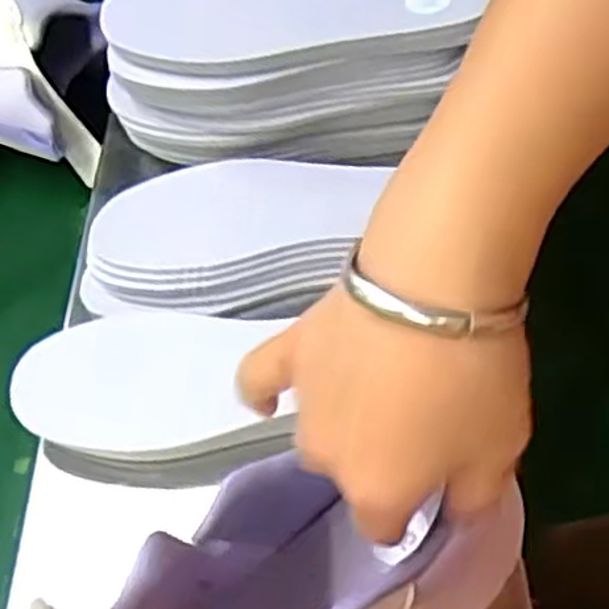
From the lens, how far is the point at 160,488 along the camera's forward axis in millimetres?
467

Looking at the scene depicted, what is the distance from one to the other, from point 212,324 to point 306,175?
0.111m

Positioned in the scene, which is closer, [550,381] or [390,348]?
[390,348]

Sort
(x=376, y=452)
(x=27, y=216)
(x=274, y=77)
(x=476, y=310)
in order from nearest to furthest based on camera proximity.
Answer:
(x=476, y=310)
(x=376, y=452)
(x=274, y=77)
(x=27, y=216)

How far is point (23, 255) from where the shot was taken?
60.1 cm

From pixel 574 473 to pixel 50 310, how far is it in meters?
0.881

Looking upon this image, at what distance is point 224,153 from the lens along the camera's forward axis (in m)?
0.541

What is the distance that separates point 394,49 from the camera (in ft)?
1.602

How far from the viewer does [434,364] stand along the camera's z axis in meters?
0.236

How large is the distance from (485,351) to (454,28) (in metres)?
0.297

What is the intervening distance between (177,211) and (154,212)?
0.042 ft

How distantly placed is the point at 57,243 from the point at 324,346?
381 mm

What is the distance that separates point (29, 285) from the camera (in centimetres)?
58.8

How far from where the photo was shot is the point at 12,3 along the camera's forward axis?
2.061 feet

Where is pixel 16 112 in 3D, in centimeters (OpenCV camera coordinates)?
(-18.5, -12.4, 57.2)

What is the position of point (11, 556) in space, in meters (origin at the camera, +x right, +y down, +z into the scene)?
(-0.151, 0.130, 0.475)

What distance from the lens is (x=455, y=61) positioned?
49.3 cm

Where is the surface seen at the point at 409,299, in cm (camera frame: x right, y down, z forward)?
(2.8, -0.1, 23.2)

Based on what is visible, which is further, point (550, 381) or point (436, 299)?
point (550, 381)

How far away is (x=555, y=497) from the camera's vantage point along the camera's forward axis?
121.3cm

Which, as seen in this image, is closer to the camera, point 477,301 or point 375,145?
point 477,301

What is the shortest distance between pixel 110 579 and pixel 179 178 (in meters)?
0.225

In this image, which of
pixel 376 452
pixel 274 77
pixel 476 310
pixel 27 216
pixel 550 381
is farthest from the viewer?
pixel 550 381
